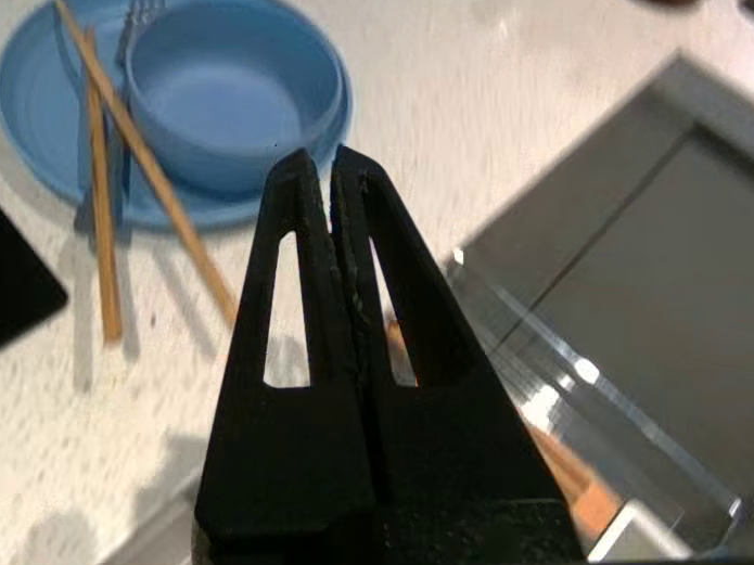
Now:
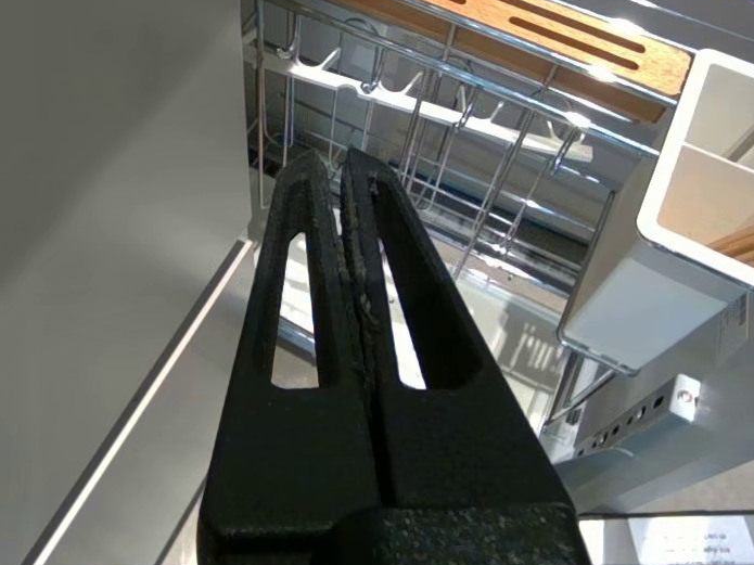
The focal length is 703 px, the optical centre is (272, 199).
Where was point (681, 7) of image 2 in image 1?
[665, 414]
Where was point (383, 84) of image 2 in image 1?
hidden
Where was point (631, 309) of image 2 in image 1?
out of view
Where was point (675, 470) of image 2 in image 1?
out of view
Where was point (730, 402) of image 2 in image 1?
out of view
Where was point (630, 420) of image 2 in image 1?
out of view
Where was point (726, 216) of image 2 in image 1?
out of view
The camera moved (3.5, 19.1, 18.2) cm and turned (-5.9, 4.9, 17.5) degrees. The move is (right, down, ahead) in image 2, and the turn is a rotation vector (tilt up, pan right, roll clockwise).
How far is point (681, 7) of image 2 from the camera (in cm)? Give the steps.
In image 1: (665, 414)
Lens distortion: small
Corrected for the turn = (665, 414) rotated by (5.9, -4.9, -17.5) degrees = (617, 220)
Parallax in y = 220 - 7 = 213 px
Pixels from centre = 220 - 199 = 21 px
Depth = (focal length * move down - pixels from centre * move ahead) / parallax = (703 * 19.1 - 21 * 18.2) / 213 = (13427.3 - 382.2) / 213 = 13045.1 / 213 = 61.2 cm
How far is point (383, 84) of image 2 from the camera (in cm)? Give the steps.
In image 1: hidden, so can't triangulate
Depth ~ 55.5 cm
